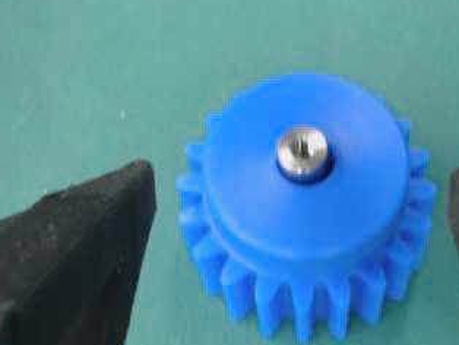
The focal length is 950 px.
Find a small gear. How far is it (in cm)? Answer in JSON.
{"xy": [307, 196], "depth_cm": 21.9}
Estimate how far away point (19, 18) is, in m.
0.295
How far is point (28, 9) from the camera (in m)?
0.296
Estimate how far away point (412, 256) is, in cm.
23.0
